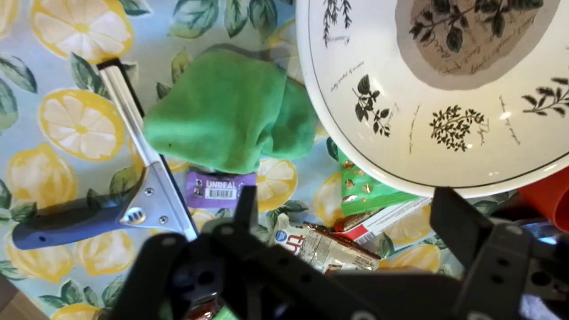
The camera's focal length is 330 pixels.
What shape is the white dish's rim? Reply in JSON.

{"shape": "round"}

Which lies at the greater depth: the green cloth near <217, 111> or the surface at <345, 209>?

the surface at <345, 209>

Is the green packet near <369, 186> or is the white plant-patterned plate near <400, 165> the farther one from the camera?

the green packet

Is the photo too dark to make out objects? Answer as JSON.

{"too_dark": false}

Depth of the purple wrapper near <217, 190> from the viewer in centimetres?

around 35.0 cm

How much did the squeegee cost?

Can't tell from the photo.

